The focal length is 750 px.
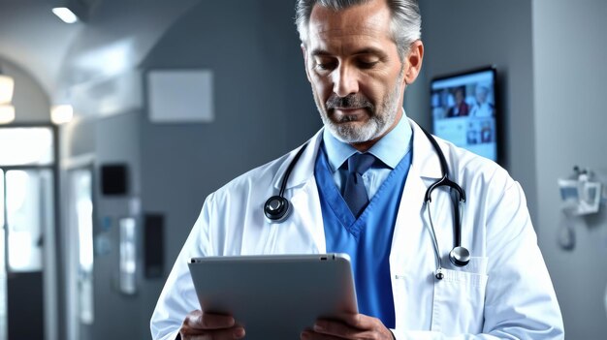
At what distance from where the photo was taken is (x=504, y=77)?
272 centimetres

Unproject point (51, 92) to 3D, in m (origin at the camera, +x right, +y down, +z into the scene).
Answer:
(-1.27, -0.39, 3.79)

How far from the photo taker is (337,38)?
4.10 feet

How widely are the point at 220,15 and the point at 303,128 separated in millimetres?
685

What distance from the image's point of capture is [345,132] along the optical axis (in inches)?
50.7

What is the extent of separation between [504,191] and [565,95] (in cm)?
146

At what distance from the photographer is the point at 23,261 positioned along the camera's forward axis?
372cm

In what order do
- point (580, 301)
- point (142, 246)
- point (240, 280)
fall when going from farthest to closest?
point (142, 246) → point (580, 301) → point (240, 280)

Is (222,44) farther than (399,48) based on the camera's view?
Yes

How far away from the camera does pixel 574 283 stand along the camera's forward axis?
2520mm

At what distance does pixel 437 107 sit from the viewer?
9.91ft

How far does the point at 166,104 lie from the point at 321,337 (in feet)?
9.08

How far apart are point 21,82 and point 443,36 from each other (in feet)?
6.98

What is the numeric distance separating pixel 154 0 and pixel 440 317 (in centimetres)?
284

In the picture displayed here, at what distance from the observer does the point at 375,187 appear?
1.33 m

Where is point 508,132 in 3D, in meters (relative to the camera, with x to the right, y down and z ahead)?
(0.73, -0.13, 2.69)

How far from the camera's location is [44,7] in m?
3.71

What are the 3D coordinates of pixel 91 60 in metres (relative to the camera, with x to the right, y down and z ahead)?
(-1.05, -0.54, 3.74)

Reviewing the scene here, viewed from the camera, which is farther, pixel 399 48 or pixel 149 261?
pixel 149 261

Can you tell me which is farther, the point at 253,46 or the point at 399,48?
the point at 253,46

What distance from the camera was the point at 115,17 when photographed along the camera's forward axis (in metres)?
3.70

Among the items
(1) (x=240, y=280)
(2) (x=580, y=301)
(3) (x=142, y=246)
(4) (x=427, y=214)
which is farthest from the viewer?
(3) (x=142, y=246)

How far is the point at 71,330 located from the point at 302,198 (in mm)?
2829
